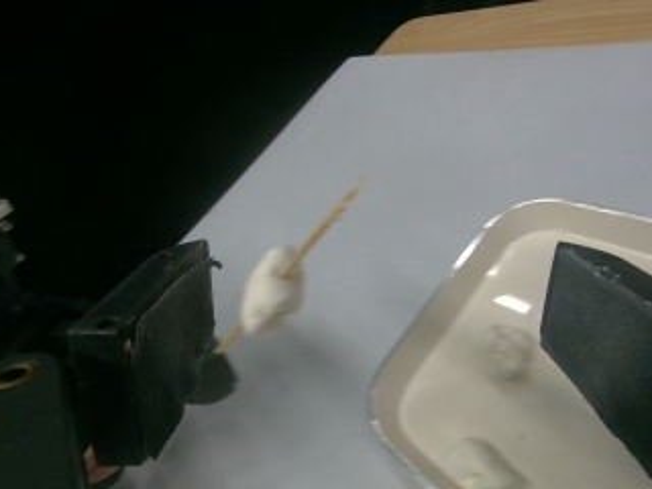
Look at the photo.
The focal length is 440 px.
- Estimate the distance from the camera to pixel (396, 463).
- The depth at pixel (396, 463) is 21 centimeters.
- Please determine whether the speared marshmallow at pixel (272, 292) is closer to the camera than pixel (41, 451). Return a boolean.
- False
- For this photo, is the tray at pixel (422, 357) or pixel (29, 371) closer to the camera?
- Out of the tray at pixel (422, 357) and pixel (29, 371), closest to the camera is pixel (29, 371).
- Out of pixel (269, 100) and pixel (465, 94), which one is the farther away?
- Of pixel (269, 100) and pixel (465, 94), the one farther from the camera is pixel (269, 100).
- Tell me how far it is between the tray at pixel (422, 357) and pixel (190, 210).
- The Euclidean distance from the tray at pixel (422, 357) to pixel (190, 210) measures 84 centimeters.
